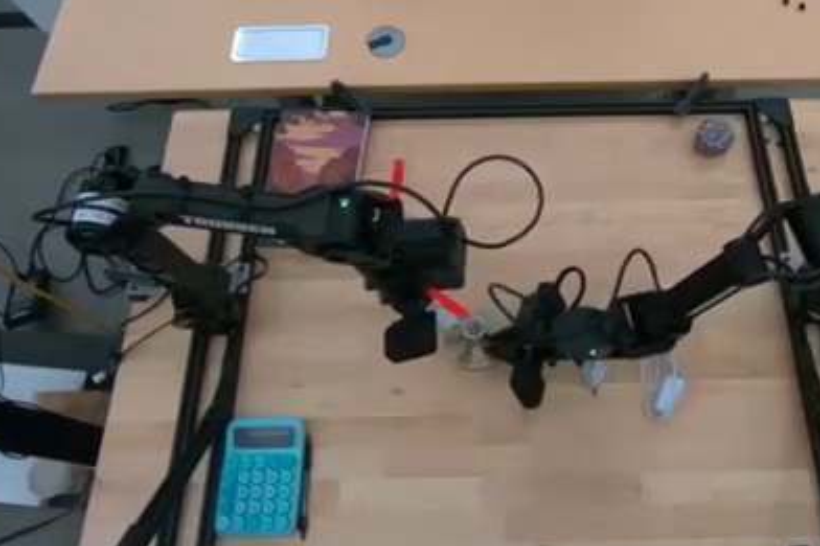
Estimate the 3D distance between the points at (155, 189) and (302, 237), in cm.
14.7
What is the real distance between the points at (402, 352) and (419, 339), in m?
0.025
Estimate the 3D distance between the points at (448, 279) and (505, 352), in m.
0.201
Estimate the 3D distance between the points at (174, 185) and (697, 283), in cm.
57.4
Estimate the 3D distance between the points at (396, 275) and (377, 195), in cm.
10.3
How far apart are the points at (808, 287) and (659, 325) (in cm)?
23.6
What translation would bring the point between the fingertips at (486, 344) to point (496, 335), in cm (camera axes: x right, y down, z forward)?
1.5, -1.2, 0.0
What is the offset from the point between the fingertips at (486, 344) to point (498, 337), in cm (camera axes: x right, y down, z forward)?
1.8, -0.9, 0.2
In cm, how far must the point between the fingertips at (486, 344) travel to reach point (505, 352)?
5.3
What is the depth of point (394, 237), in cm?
71.2
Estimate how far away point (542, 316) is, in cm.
88.4
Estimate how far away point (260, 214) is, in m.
0.663
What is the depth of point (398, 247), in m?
0.716
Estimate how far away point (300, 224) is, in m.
0.665
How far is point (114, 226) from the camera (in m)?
0.650
